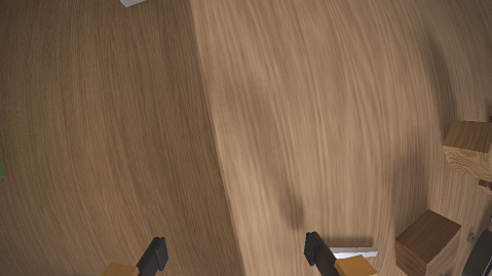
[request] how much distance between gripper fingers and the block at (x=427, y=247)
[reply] Roughly 158 mm.
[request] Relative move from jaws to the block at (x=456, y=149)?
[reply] Right 201 mm, then up 70 mm, then back 5 mm.
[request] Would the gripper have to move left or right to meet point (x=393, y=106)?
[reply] Right.
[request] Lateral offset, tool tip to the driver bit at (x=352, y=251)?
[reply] Right 90 mm.
